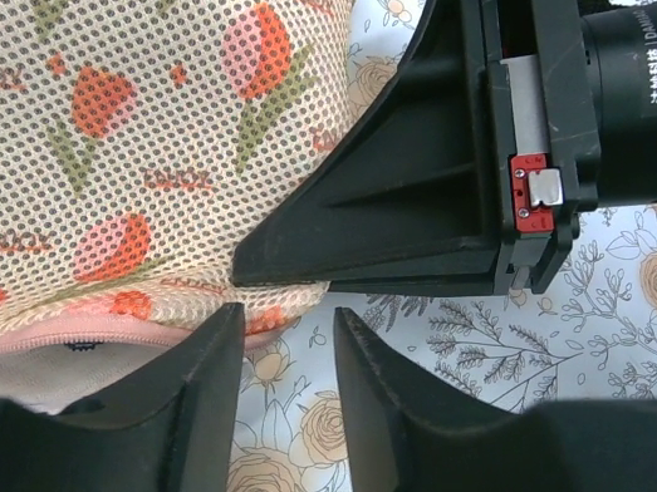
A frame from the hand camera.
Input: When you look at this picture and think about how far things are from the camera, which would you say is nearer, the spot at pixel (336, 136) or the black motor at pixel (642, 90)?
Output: the black motor at pixel (642, 90)
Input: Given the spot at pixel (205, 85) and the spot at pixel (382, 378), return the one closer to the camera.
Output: the spot at pixel (382, 378)
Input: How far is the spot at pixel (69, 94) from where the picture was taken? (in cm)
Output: 14.7 centimetres
